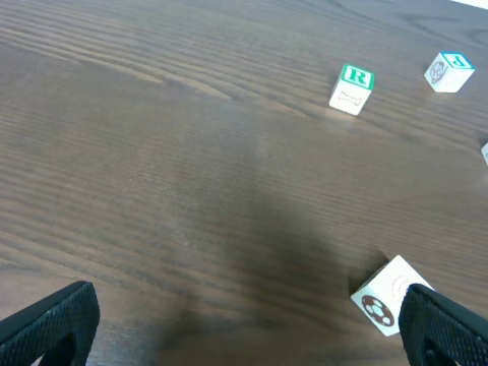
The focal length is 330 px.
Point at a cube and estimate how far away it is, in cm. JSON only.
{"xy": [450, 70], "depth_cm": 33.7}
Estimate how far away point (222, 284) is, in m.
0.20
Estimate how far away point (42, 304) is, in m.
0.08
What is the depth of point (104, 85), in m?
0.28
